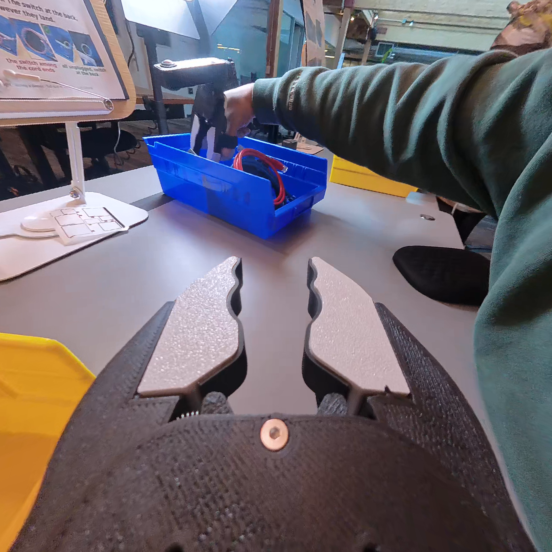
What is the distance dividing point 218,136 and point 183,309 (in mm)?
429

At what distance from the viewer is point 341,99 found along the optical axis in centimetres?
31.8

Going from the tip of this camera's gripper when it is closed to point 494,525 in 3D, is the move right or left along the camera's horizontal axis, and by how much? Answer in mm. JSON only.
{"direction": "right", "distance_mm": 39}

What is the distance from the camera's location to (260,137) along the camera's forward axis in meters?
1.525

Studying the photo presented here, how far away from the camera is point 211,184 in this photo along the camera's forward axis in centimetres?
39.0

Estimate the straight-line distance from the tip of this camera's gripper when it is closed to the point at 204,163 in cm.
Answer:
30.4

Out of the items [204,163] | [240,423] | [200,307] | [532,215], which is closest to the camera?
[240,423]

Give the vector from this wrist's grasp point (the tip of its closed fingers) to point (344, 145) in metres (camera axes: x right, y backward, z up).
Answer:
(0.104, -0.204, 0.187)

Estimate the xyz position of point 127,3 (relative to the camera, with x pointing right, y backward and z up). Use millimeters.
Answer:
(-300, -466, 548)

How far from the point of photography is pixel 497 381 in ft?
0.686

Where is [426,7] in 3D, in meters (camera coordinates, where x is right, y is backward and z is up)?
(2.972, -4.572, 5.304)

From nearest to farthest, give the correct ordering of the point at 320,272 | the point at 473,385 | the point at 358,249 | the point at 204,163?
1. the point at 320,272
2. the point at 473,385
3. the point at 204,163
4. the point at 358,249

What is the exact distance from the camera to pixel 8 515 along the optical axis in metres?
0.133

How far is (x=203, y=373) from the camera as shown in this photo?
66mm

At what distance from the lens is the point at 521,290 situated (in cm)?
19.0

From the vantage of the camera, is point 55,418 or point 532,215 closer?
point 55,418

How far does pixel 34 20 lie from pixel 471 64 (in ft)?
1.534

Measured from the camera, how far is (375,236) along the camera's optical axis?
0.460 metres

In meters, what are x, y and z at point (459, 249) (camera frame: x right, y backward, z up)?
(0.334, -0.421, 0.049)

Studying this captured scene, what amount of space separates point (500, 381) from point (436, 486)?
0.794ft

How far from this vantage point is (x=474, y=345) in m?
0.242

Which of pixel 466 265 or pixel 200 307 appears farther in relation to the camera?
pixel 466 265

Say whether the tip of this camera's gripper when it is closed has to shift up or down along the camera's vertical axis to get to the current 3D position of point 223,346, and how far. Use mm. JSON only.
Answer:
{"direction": "down", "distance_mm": 32}

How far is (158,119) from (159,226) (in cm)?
48.1

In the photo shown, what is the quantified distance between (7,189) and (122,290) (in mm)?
1918

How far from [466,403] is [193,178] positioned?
448mm

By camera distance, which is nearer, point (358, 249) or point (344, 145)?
point (344, 145)
